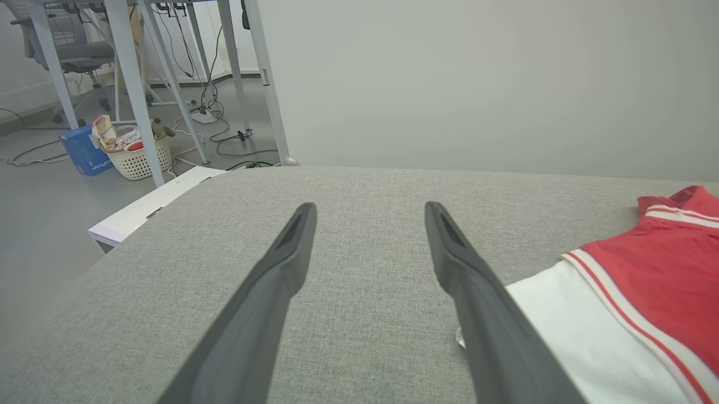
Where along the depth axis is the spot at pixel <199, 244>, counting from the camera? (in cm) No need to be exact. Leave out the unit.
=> 27
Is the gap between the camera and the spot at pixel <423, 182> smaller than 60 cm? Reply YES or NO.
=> YES
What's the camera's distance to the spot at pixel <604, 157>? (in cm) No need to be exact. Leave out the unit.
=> 53
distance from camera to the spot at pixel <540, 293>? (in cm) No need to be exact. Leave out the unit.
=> 20
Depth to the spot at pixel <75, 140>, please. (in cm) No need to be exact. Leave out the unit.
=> 111
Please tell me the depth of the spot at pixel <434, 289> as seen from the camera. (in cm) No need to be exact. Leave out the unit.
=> 21
